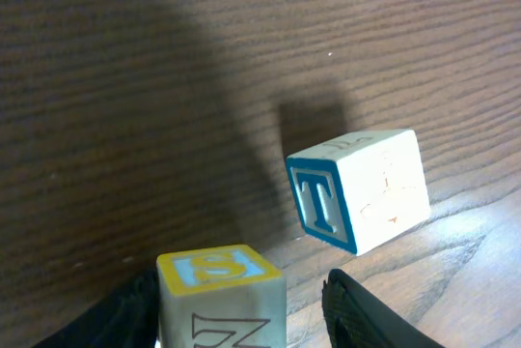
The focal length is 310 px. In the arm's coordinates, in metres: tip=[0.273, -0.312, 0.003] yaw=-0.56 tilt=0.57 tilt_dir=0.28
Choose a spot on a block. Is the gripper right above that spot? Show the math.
Block: at (356, 174)
Going straight down, the gripper lands at: (238, 285)
Error right in the picture ≈ 0.029 m
Error up in the picture ≈ 0.035 m
Picture right, in the arm's axes = (cos(yaw), sin(yaw)) = (cos(-0.56), sin(-0.56)) = (0.847, -0.531)
Picture up, in the arm's axes = (-sin(yaw), cos(yaw)) = (0.531, 0.847)
Move = error right × picture right + error up × picture up = 0.029 × (0.847, -0.531) + 0.035 × (0.531, 0.847) = (0.043, 0.014) m
New position = tip + move = (0.273, -0.312) + (0.043, 0.014) = (0.316, -0.298) m
Distance to move = √(0.043² + 0.014²) = 0.045 m
Lined up (within 0.02 m)? 0.045 ≥ 0.02, so no
